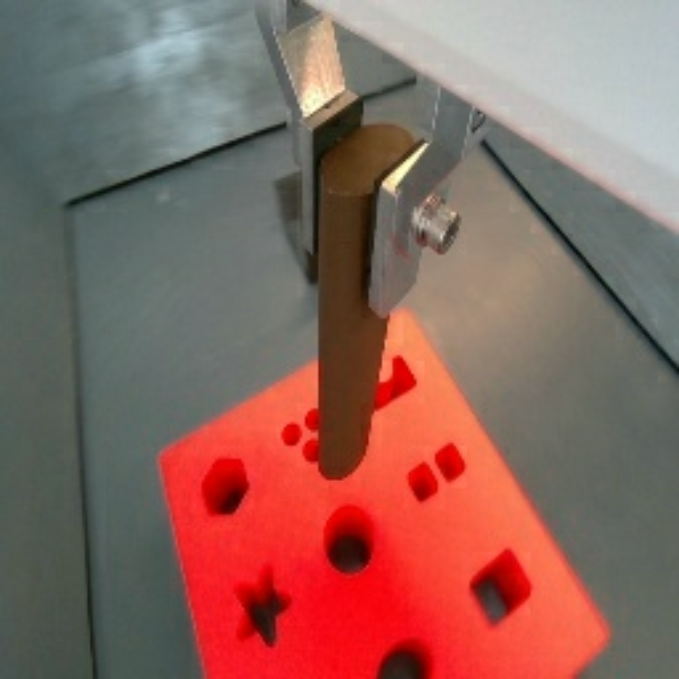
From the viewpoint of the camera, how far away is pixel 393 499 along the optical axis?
11.58 inches

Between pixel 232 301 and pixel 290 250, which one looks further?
pixel 290 250

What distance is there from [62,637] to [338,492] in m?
0.206

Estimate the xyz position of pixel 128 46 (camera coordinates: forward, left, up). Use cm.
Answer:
(51.7, 25.5, 27.9)

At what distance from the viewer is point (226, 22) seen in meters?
0.547

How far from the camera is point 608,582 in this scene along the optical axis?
309 millimetres

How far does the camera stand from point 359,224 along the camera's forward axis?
0.123 metres

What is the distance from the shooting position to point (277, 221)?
50.6cm

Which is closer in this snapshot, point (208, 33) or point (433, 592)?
point (433, 592)

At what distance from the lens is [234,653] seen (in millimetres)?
253

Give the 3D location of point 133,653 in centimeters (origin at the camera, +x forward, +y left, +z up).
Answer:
(29.8, 14.3, -17.0)

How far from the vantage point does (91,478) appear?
1.186ft

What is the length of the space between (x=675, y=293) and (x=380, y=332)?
0.389 m

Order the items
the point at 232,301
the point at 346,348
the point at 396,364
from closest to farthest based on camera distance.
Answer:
the point at 346,348, the point at 396,364, the point at 232,301

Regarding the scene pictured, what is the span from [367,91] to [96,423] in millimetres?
493

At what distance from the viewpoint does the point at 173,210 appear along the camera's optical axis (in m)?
0.522

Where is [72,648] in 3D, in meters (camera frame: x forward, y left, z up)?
(0.287, 0.180, -0.160)

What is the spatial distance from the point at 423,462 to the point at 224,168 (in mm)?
408

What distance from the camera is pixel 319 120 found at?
123 mm

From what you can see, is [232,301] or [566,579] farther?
[232,301]

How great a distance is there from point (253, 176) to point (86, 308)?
235 millimetres

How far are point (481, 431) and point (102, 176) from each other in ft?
1.697

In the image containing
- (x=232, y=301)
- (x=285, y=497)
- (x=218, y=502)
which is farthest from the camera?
(x=232, y=301)
